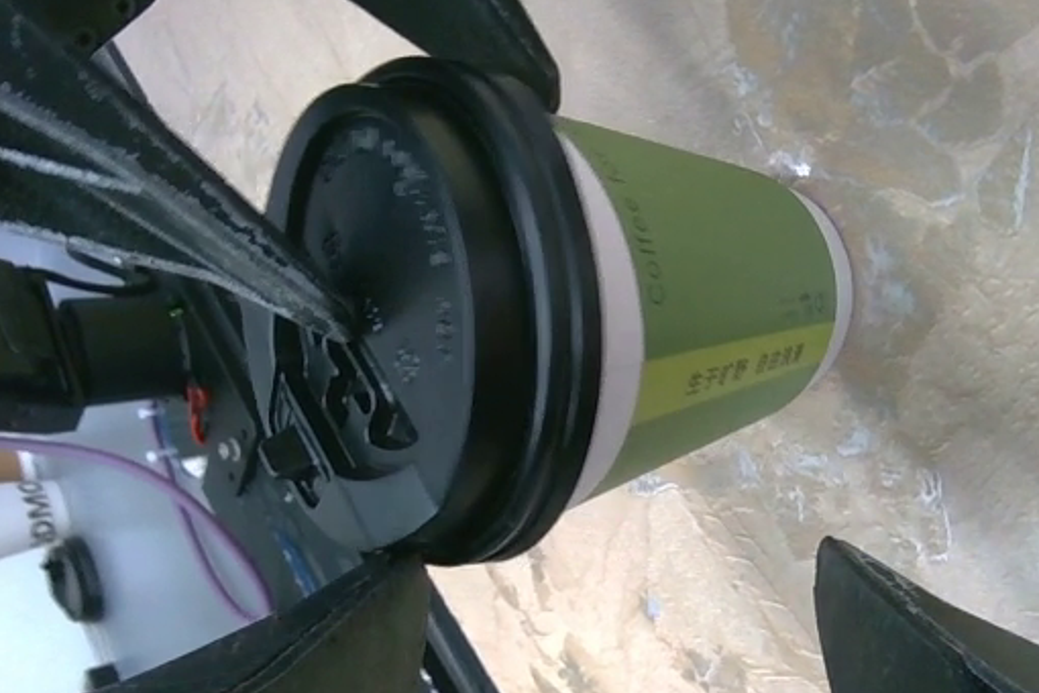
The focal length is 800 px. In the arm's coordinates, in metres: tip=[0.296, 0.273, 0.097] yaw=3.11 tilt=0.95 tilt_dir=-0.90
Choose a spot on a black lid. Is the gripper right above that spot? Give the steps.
Black lid: at (432, 437)
Going straight down, the gripper lands at: (847, 477)
Error right in the picture ≈ -0.006 m
Error up in the picture ≈ 0.027 m
Picture right, in the arm's axes = (cos(yaw), sin(yaw)) = (cos(3.11), sin(3.11)) = (-1.000, 0.032)
Picture up, in the arm's axes = (-sin(yaw), cos(yaw)) = (-0.032, -1.000)
Move = error right * picture right + error up * picture up = -0.006 * (-1.000, 0.032) + 0.027 * (-0.032, -1.000) = (0.005, -0.027) m
New position = tip + move = (0.296, 0.273) + (0.005, -0.027) = (0.301, 0.246) m
Length of the move = sqrt(0.005^2 + (-0.027)^2) = 0.027 m
Lined up (within 0.02 m)? 0.027 >= 0.02, so no
